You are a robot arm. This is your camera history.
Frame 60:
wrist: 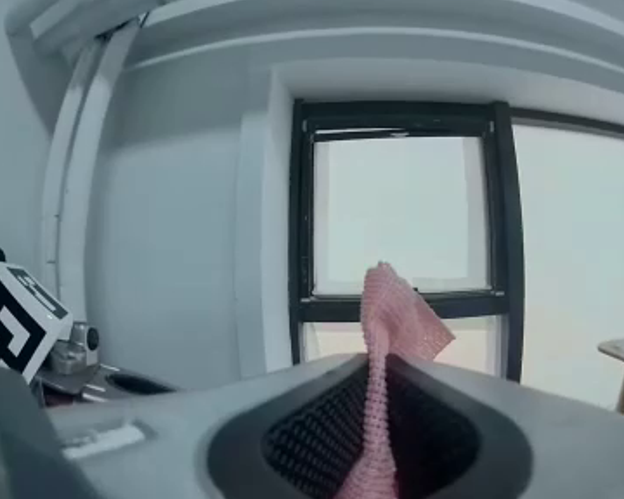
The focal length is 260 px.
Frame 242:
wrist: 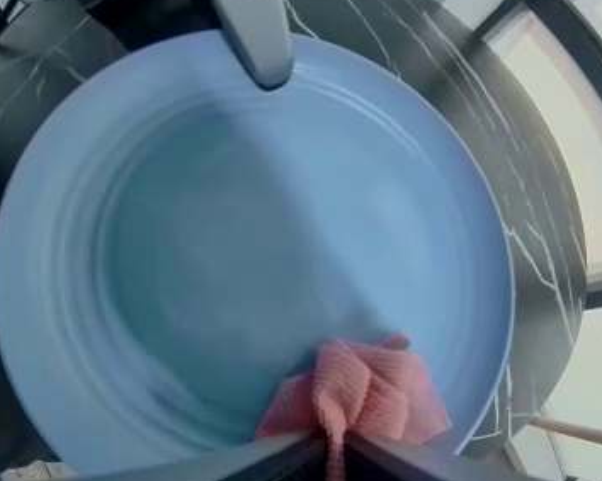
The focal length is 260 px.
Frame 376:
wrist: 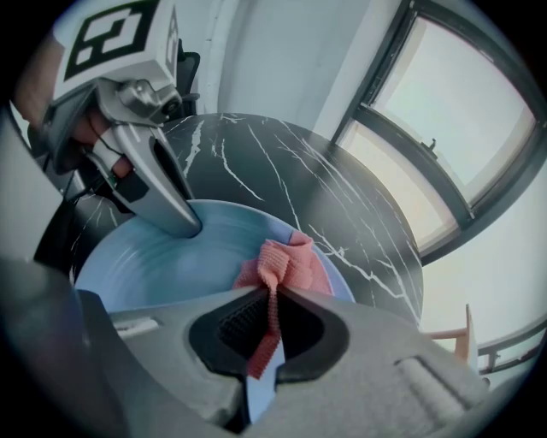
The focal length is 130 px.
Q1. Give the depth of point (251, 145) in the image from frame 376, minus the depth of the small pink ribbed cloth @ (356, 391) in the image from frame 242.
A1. 0.170 m

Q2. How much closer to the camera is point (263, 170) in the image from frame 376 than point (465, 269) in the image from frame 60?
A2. 0.798 m

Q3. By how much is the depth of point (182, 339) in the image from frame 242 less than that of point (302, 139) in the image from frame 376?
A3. 0.286 m

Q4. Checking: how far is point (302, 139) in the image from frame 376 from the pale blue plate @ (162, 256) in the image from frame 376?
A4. 0.463 m

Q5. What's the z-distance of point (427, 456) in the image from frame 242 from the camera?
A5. 0.060 m

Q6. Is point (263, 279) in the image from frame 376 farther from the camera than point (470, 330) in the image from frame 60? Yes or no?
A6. no

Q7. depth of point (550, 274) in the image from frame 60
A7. 0.890 m

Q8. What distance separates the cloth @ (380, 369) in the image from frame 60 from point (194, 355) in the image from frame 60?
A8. 0.946 m

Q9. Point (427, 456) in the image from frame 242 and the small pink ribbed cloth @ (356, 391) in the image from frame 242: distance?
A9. 0.040 m

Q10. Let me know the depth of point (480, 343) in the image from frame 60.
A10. 0.978 m

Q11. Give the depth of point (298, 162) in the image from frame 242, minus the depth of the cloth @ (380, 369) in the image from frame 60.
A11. 0.046 m

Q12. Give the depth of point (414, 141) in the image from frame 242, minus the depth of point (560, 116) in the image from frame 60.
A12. -0.686 m

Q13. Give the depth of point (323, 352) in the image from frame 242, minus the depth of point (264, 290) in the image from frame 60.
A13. -0.721 m

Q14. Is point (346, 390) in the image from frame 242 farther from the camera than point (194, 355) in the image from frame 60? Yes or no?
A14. no

